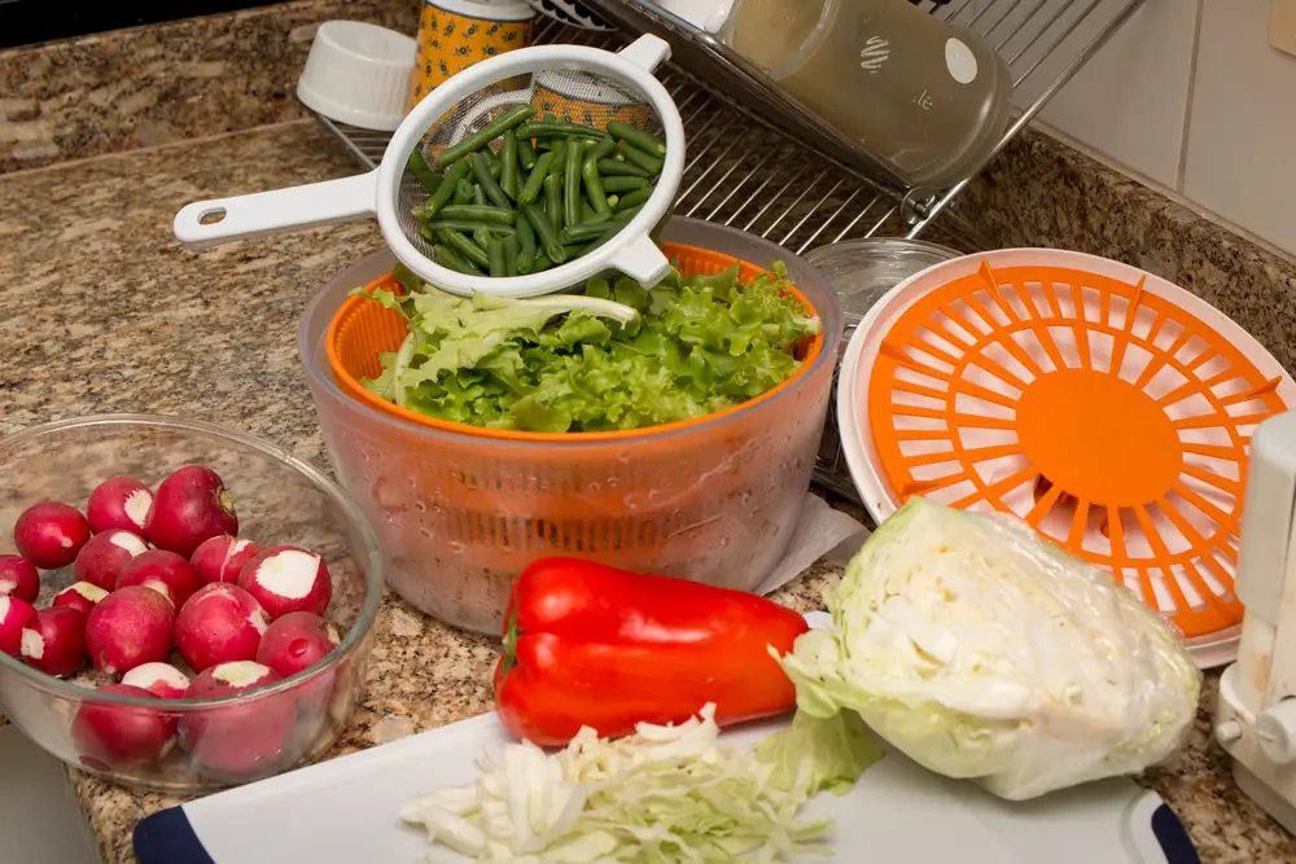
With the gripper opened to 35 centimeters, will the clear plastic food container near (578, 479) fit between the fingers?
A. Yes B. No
A. Yes
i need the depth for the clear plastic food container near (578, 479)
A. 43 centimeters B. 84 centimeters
B. 84 centimeters
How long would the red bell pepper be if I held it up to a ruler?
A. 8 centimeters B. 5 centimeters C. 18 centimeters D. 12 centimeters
D. 12 centimeters
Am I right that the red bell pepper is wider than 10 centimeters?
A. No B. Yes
A. No
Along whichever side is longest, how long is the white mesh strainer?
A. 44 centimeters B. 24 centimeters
B. 24 centimeters
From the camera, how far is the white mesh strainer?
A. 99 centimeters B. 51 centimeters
A. 99 centimeters
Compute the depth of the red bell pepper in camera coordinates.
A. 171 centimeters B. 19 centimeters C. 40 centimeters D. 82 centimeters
D. 82 centimeters
